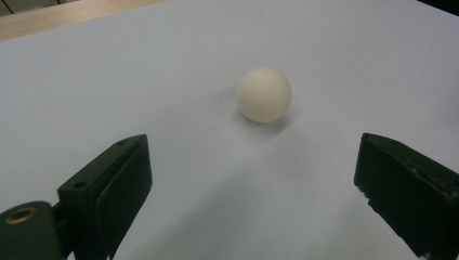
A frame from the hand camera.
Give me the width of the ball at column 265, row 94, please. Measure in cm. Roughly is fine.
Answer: 4 centimeters.
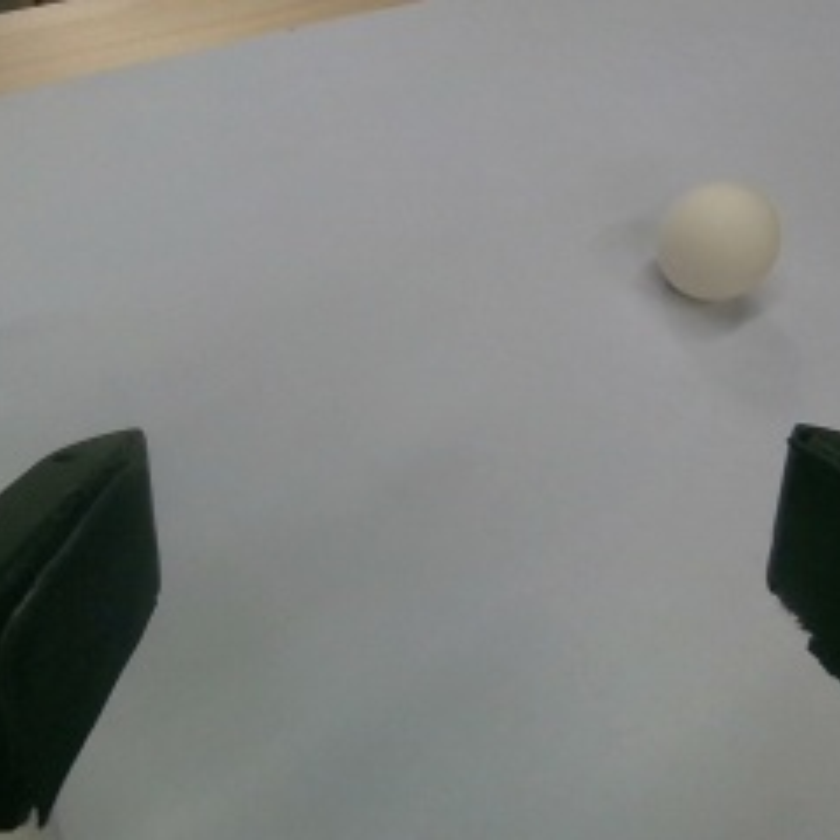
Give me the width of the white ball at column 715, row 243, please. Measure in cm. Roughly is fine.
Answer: 4 centimeters.
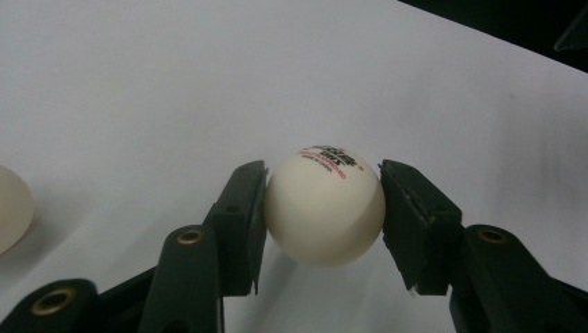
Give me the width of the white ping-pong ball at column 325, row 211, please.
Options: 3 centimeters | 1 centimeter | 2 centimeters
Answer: 3 centimeters
